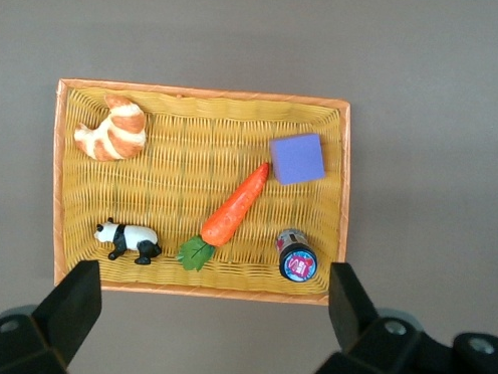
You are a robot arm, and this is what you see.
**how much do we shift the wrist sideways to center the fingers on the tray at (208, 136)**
That's 1.4 inches left.

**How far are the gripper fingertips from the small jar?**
About 14.3 inches from the small jar.

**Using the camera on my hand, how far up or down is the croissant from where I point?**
1.2 inches up in the tool frame.

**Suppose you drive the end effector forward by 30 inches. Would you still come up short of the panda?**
No

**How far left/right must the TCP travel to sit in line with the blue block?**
Roughly 3.4 inches right.

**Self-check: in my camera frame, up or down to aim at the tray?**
Needs to go up.

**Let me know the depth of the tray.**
It's 22.8 inches away.

